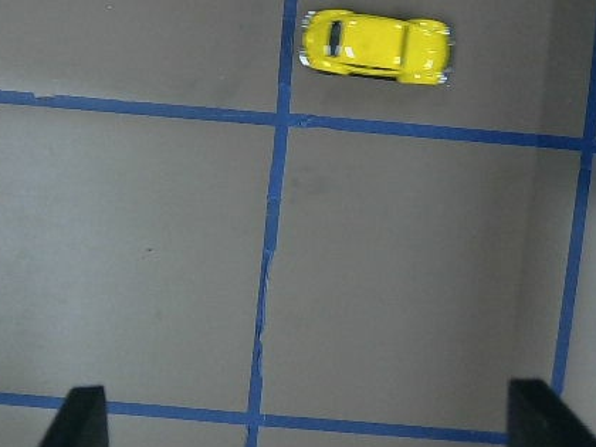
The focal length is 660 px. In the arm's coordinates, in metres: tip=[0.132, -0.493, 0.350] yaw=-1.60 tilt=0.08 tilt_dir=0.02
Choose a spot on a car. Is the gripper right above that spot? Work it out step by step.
Car: pixel (344, 41)
Where the gripper would land: (273, 226)
Gap right in the image ≈ 0.054 m
Gap up in the image ≈ 0.139 m
Image right, in the arm's axes = (cos(yaw), sin(yaw)) = (cos(-1.60), sin(-1.60)) = (-0.029, -1.000)
Image up, in the arm's axes = (-sin(yaw), cos(yaw)) = (1.000, -0.029)
Move = gap right · image right + gap up · image up = 0.054 · (-0.029, -1.000) + 0.139 · (1.000, -0.029) = (0.137, -0.058) m
Target = tip + move = (0.132, -0.493) + (0.137, -0.058) = (0.269, -0.551) m
Distance to move = √(0.137² + (-0.058)²) = 0.149 m
Lined up (within 0.02 m)? 0.149 ≥ 0.02, so no
